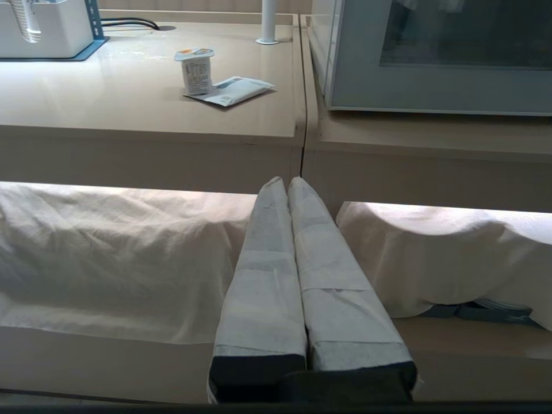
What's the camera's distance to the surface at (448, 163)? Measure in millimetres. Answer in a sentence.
Its depth is about 517 mm.
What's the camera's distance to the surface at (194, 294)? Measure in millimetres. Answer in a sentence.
Its depth is about 798 mm.
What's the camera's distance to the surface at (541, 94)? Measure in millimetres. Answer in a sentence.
Its depth is about 543 mm.
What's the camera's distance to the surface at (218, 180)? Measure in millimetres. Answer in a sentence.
Its depth is about 546 mm.
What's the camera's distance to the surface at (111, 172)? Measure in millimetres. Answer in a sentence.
Its depth is about 542 mm.
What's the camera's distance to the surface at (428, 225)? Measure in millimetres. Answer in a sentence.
Its depth is about 762 mm.
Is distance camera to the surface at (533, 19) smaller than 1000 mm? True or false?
true
